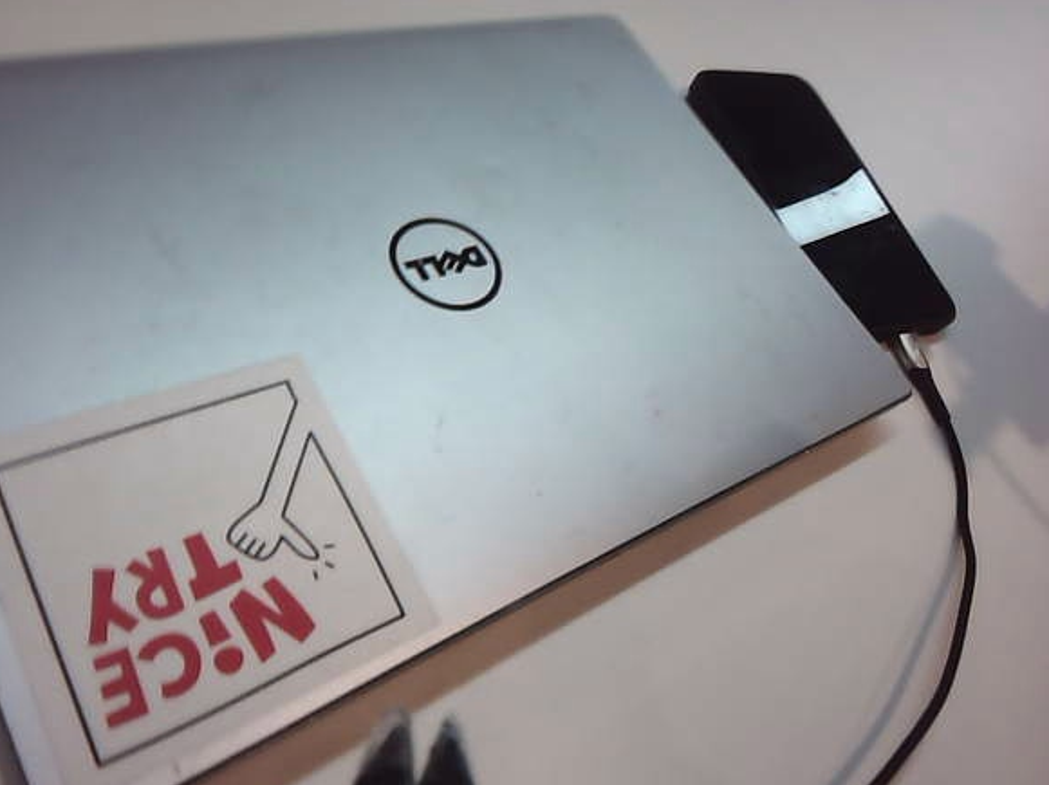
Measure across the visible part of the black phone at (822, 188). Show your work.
Actual size: about 16.6 cm
Endpoints: (731, 71), (932, 331)
Size in the image = sqrt((932 - 731)^2 + (331 - 71)^2) = 329 px
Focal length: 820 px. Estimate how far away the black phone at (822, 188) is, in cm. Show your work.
Distance = focal length * actual size / size in the image = 820 * 16.6 / 329 = 41.4 cm
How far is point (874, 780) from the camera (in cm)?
25.3
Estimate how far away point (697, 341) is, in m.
0.305
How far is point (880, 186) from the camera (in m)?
0.435
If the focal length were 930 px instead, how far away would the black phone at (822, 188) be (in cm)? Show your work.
Distance = focal length * actual size / size in the image = 930 * 16.6 / 329 = 46.9 cm
